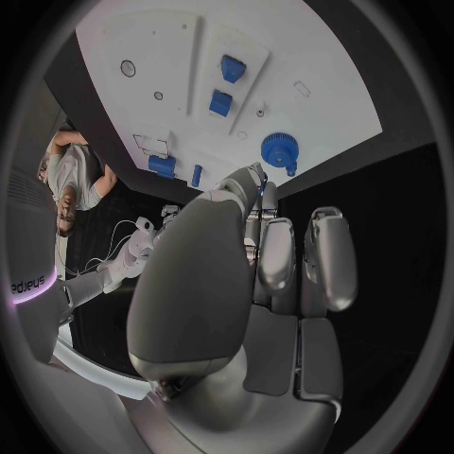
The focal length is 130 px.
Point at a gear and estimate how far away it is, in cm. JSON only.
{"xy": [277, 150], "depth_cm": 16.6}
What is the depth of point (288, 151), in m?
0.166
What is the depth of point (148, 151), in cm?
22.2
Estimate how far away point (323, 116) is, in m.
0.108
